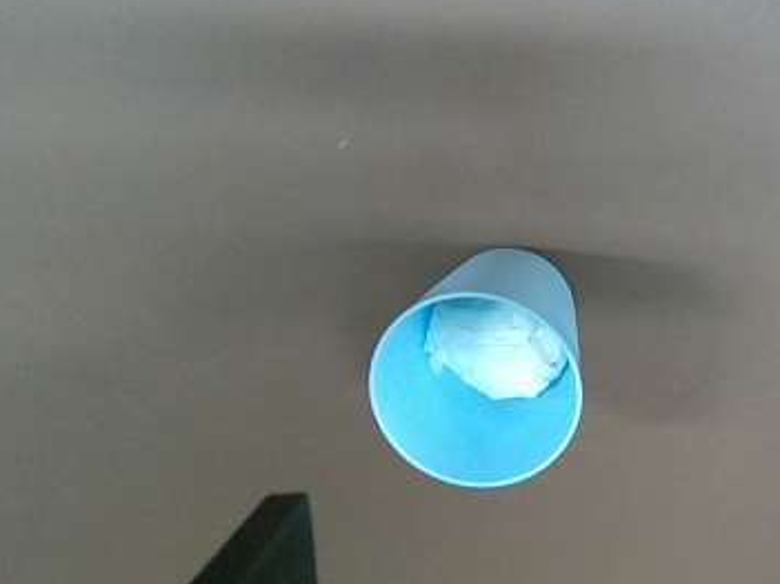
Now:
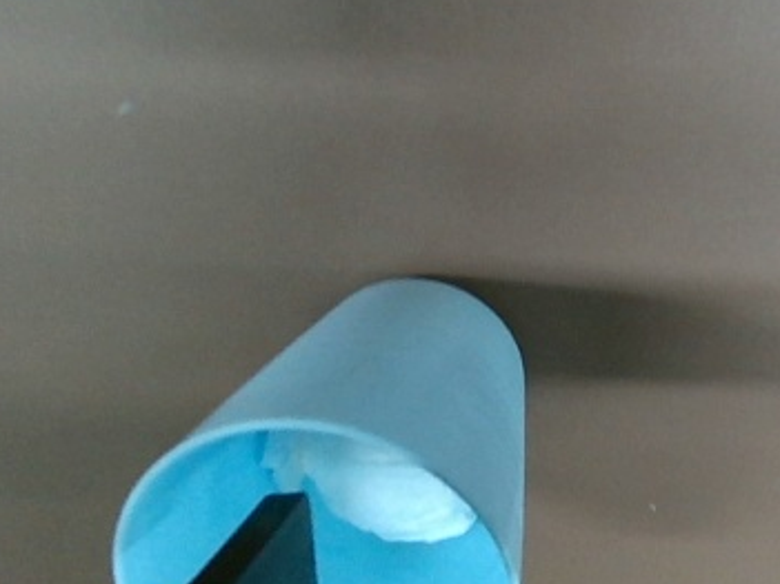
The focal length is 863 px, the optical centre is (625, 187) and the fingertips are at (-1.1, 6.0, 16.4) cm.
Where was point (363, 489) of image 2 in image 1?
[483, 367]
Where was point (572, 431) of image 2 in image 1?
[602, 350]
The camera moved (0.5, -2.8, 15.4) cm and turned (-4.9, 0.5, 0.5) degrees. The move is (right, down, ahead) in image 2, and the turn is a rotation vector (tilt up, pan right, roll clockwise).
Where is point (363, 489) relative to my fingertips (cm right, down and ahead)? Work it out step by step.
Same point in image 1: (483, 367)
Lens distortion: small
Corrected for the turn = (483, 367) rotated by (4.9, -0.5, -0.5) degrees = (479, 293)
Disparity in y = 293 − 489 = -196 px
Pixels from centre = 293 − 187 = 106 px
Depth = (focal length × move down − pixels from centre × move ahead) / disparity = (863 × (-2.8) − 106 × 15.4) / (-196) = (-2416.4 − 1632.4) / (-196) = -4048.8 / (-196) = 20.7 cm
Right of the camera = (x − centre x) × depth / focal length = (363 − 625) × 20.7 / 863 = -6.3 cm
Down from the camera = (y − centre y) × depth / focal length = (489 − 187) × 20.7 / 863 = 7.2 cm
From the fingertips = (right, down, depth) − fingertips = (-6.3, 7.2, 20.7) − (-1.1, 6.0, 16.4) = (-5.2, 1.2, 4.3) cm
Would closing now pinch that exact spot? no
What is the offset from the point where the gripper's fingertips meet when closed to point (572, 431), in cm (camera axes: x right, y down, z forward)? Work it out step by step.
Same point in image 1: (602, 350)
Lens distortion: small
Corrected for the turn = (602, 350) rotated by (4.9, -0.5, -0.5) degrees = (596, 275)
Disparity in y = 275 − 431 = -156 px
Pixels from centre = 275 − 187 = 88 px
Depth = (focal length × move down − pixels from centre × move ahead) / disparity = (863 × (-2.8) − 88 × 15.4) / (-156) = (-2416.4 − 1355.2) / (-156) = -3771.6 / (-156) = 24.2 cm
Right of the camera = (x − centre x) × depth / focal length = (572 − 625) × 24.2 / 863 = -1.5 cm
Down from the camera = (y − centre y) × depth / focal length = (431 − 187) × 24.2 / 863 = 6.8 cm
From the fingertips = (right, down, depth) − fingertips = (-1.5, 6.8, 24.2) − (-1.1, 6.0, 16.4) = (-0.4, 0.8, 7.8) cm
Would closing now pinch that exact spot? no
